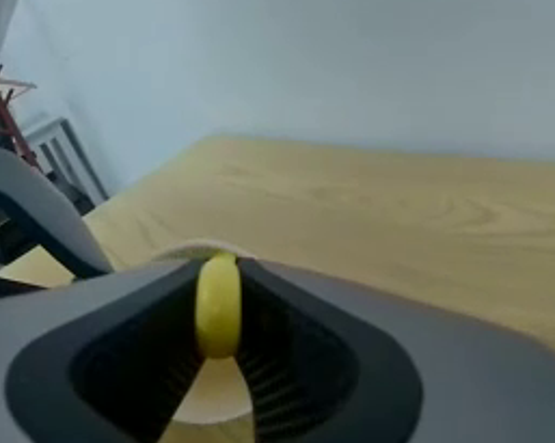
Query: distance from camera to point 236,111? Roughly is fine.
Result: Around 50 centimeters.
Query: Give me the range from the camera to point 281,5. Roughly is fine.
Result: Around 32 centimeters.
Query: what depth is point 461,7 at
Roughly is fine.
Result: Around 23 centimeters.
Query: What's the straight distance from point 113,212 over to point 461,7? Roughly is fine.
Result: Around 47 centimeters.
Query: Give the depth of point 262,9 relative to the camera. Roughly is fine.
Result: Around 33 centimeters.
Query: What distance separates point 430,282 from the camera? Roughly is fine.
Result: Around 24 centimeters.
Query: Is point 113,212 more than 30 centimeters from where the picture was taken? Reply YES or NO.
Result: YES.
